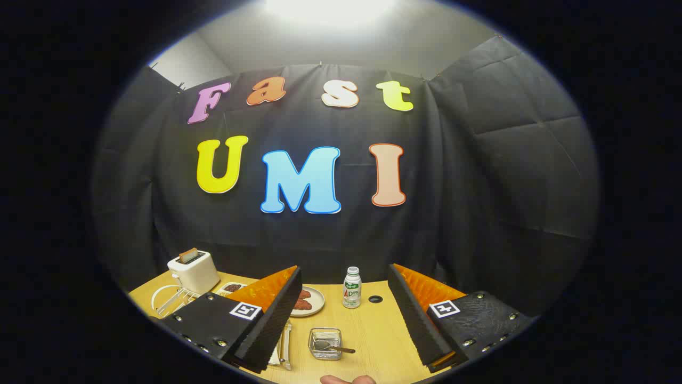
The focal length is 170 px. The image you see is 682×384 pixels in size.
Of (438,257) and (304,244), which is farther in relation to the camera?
(438,257)

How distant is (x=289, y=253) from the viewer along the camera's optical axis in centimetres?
67.2

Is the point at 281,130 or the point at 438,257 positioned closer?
the point at 281,130

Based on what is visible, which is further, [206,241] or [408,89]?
[408,89]

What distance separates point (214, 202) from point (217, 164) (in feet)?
0.677

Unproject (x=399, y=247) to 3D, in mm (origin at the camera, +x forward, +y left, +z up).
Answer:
(709, -233, -239)

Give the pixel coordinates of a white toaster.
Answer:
(193, 271)

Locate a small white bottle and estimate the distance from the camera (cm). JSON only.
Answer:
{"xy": [351, 288], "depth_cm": 46.6}

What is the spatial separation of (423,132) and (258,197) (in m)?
0.830

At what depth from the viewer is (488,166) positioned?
1.723 ft

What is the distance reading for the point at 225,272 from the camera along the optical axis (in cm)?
64.1

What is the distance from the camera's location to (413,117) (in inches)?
28.46

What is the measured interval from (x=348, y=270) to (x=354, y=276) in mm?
28

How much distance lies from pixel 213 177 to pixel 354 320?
890 mm

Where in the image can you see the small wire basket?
(324,343)

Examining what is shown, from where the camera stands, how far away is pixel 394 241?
27.65 inches

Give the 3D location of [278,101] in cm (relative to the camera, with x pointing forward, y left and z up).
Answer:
(67.2, 32.8, 54.0)

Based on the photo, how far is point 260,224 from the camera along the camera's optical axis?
2.190 ft

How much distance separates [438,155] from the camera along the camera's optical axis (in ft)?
2.382

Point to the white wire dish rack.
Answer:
(168, 300)

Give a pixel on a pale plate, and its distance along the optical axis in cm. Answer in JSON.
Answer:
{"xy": [314, 304], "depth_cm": 49.8}

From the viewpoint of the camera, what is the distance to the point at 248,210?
664mm
